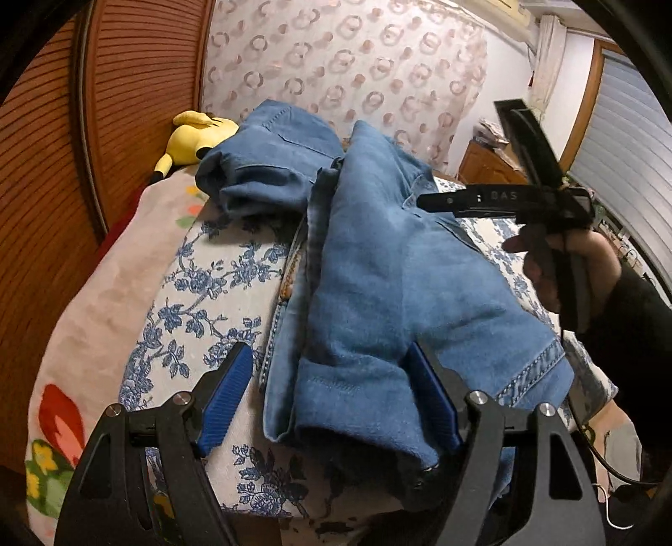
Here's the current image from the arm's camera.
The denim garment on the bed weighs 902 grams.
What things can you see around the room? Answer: Denim clothing, floral bedding, plush toy, curtain, slatted wooden doors, hand-held gripper
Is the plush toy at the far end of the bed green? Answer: No, the plush toy is yellow with some black parts.
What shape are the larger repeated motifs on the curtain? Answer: Rings
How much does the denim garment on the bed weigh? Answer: 902 grams
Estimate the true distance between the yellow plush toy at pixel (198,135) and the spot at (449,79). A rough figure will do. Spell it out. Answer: seventy-six inches
